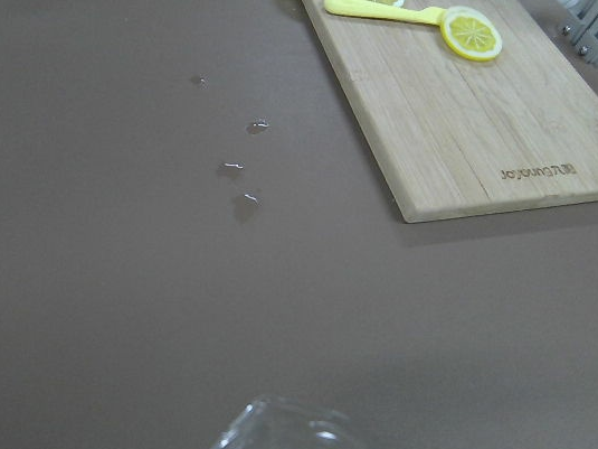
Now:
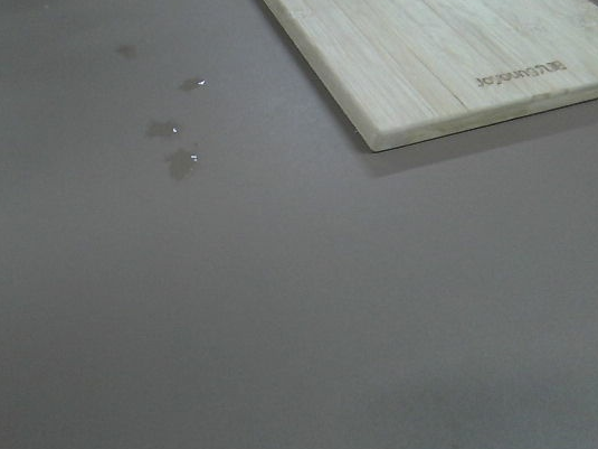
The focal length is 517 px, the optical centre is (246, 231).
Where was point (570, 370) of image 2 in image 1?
[537, 440]
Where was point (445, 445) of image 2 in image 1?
out of view
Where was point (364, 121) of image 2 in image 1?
[404, 195]
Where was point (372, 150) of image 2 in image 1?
[406, 221]
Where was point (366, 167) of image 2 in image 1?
[399, 236]
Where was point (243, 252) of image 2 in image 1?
[292, 300]
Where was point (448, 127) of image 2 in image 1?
[472, 211]
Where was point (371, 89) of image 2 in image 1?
[413, 165]
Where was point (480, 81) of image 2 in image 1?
[503, 173]
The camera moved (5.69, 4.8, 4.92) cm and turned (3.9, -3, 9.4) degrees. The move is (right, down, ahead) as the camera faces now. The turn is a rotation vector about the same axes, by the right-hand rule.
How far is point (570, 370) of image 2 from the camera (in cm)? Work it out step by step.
In image 1: (537, 440)
Lens distortion: small
With the camera's turn undone = (537, 440) rotated by (-3.9, 3, -9.4) degrees = (618, 433)
Shift in y = 433 − 370 = 63 px
Pixels from centre = 433 − 231 = 202 px
Depth = (focal length × move down − pixels from centre × move ahead) ÷ shift = (517 × 4.8 − 202 × 4.92) ÷ 63 = (2481.6 − 993.84) ÷ 63 = 1487.76 ÷ 63 = 23.6 cm
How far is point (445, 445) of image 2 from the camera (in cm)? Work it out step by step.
In image 1: out of view, so can't triangulate
Estimated depth ≈ 21.3 cm
